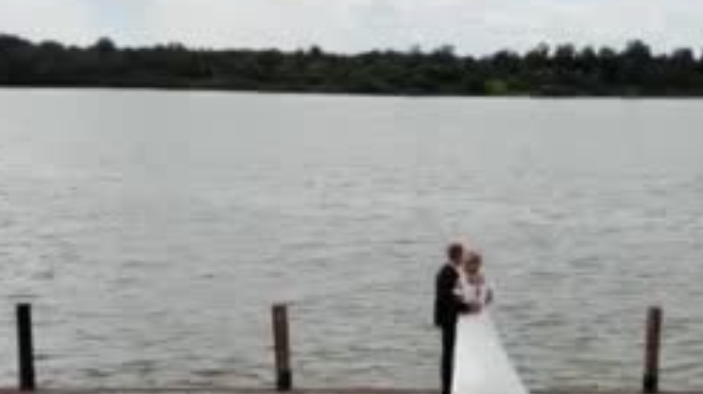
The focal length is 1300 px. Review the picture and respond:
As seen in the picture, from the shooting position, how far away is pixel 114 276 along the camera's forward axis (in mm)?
34794

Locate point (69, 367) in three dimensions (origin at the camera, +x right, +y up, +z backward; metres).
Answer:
(-5.20, -3.17, -24.50)

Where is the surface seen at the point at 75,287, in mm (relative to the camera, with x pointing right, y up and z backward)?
(-6823, -2291, -33018)

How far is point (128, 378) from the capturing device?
23.6 m

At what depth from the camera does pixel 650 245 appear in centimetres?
3987

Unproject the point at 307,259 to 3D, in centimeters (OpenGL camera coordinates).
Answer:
(-125, -182, -3781)

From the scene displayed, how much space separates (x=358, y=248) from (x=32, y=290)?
1101 centimetres

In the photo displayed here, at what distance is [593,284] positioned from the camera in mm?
32471

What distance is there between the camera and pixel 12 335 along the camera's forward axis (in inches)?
1053

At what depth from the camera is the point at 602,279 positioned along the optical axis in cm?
3338

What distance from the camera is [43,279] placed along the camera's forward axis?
34.0 meters

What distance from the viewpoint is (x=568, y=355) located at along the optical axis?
2410 cm

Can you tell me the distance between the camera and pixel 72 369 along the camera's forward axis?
79.6 feet

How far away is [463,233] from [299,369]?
66.5 feet
